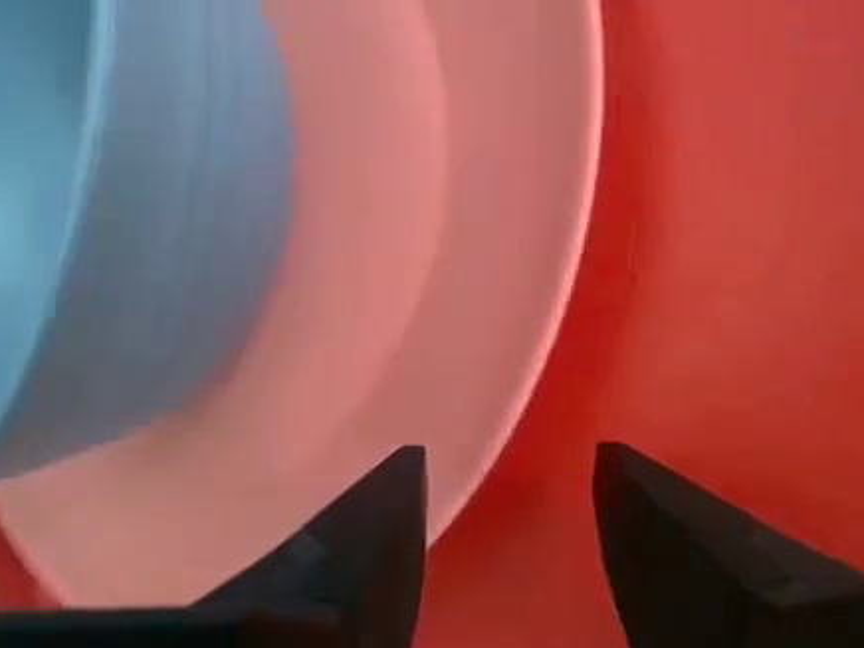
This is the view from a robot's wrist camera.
range to the bowl at <46, 137> from gripper tips: 7.3 in
